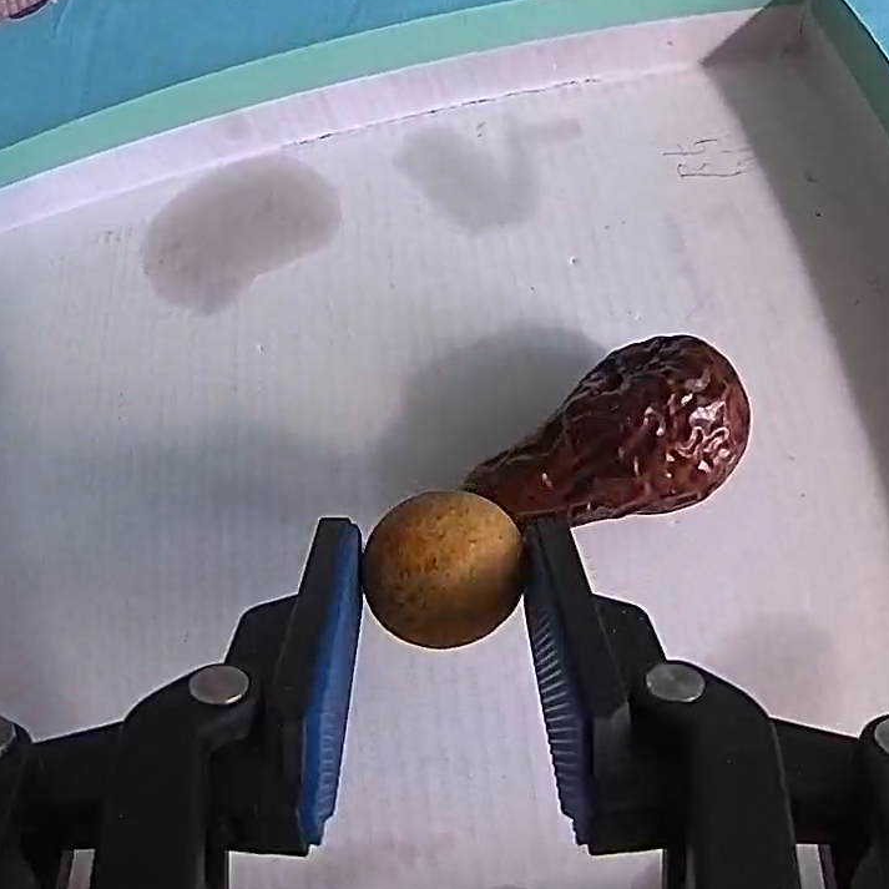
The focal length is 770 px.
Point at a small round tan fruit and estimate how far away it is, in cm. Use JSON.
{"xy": [444, 566], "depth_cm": 11.0}
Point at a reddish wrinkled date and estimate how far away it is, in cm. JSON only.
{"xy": [626, 442], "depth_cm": 13.0}
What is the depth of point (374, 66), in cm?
20.2
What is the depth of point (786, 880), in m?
0.048
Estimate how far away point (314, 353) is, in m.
0.186
